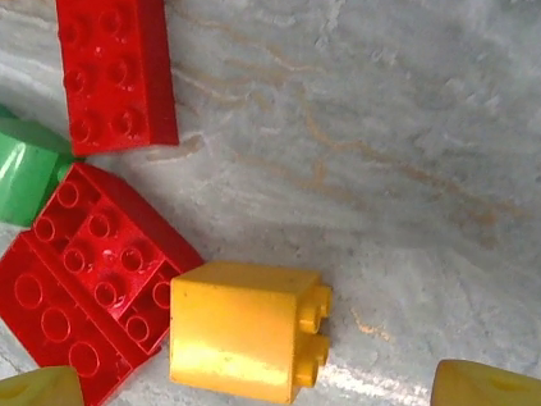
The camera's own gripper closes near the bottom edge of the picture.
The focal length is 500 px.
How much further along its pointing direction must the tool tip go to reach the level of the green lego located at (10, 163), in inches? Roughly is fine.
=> Roughly 4 in ahead of the tips.
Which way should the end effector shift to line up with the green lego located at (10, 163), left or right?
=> From what I can see, left.
